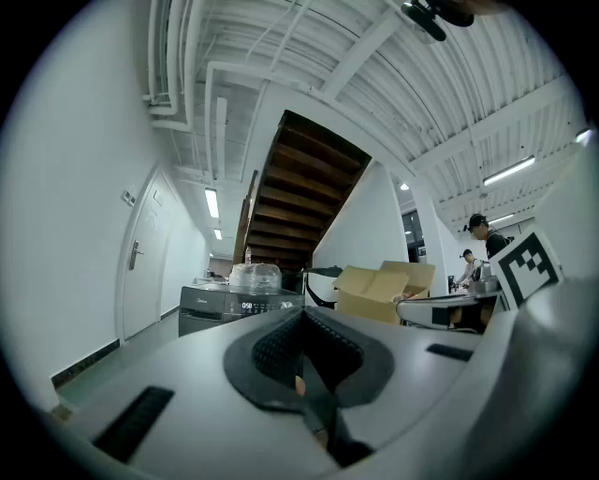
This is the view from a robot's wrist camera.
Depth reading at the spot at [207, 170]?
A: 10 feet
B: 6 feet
B
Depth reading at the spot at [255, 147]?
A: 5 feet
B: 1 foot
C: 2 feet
A
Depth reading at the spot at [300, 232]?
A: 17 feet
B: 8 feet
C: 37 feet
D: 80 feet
B
